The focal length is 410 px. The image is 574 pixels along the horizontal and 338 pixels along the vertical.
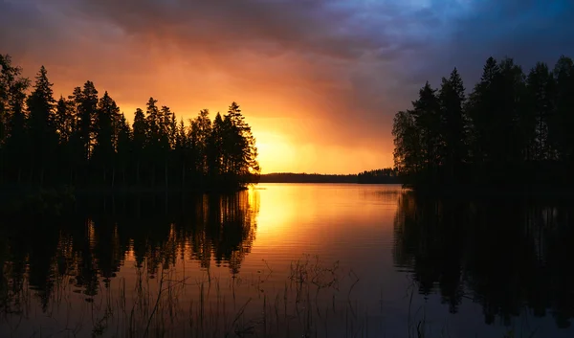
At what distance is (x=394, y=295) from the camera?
47.4 ft

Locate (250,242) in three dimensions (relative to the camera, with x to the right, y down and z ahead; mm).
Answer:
(-2279, 4557, 25281)

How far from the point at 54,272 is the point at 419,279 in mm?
15061

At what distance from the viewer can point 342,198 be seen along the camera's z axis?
7681 cm

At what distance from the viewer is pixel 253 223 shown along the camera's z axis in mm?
34906

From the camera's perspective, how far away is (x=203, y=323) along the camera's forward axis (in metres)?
11.3

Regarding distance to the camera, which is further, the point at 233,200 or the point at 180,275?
the point at 233,200

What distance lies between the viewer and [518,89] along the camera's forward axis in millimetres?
73750

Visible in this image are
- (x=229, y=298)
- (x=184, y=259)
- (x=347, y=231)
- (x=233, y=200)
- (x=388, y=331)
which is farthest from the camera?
(x=233, y=200)

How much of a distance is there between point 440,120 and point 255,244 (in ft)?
200

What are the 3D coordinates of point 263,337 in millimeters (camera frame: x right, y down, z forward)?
(-593, 4262, 10344)

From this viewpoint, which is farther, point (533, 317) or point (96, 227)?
point (96, 227)

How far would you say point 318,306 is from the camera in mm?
13008

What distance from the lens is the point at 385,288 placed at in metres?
15.4

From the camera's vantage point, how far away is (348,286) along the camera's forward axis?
15.5 metres

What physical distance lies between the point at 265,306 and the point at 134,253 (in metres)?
11.1

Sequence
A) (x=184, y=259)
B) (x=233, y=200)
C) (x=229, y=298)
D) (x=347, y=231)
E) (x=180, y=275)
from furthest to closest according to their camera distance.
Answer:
1. (x=233, y=200)
2. (x=347, y=231)
3. (x=184, y=259)
4. (x=180, y=275)
5. (x=229, y=298)

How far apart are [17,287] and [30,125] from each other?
64.6 meters

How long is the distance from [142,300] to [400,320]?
8.05 m

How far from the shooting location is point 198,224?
33.3 m

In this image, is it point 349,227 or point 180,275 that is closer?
point 180,275

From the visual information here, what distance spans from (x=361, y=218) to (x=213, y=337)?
30027 mm

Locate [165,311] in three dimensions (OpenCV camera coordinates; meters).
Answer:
(-3.62, 4.26, 12.21)
